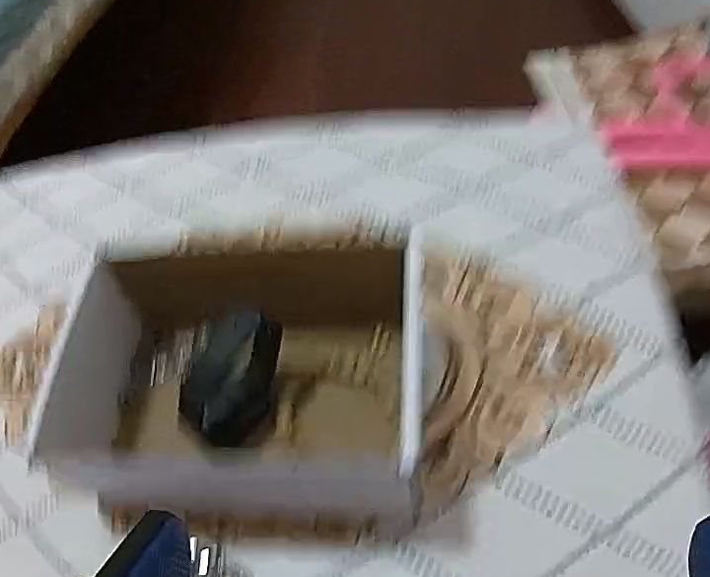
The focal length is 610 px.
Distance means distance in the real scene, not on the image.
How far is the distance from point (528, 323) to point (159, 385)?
0.22m

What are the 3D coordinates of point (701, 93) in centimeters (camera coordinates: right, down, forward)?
(51.1, -31.1, 78.1)

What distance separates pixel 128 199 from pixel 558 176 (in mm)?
323

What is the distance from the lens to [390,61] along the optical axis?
134.8 cm

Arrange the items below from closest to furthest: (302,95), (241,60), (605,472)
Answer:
(605,472), (302,95), (241,60)

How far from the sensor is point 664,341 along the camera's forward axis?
1.036 feet

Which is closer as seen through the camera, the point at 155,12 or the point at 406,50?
the point at 406,50

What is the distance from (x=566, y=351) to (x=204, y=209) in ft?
0.88

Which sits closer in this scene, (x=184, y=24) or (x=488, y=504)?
(x=488, y=504)

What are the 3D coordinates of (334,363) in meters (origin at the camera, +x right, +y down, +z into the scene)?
(-0.011, 0.041, 0.333)

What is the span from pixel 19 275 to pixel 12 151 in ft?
3.83

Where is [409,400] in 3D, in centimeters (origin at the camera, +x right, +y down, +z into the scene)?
(2.1, 4.4, 23.7)

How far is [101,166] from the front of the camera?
0.49 meters

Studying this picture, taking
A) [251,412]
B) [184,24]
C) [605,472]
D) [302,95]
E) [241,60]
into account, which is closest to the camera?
[605,472]

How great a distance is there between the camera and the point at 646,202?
0.69 meters

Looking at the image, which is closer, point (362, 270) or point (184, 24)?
point (362, 270)

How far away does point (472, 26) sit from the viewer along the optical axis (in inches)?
56.29

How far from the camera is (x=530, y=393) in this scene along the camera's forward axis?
30.9cm

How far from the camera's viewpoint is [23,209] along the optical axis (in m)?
0.47

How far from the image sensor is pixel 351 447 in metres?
0.30

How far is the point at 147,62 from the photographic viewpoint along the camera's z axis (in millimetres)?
1510

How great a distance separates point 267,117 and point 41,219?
0.86 m

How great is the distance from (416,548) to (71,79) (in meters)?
1.69
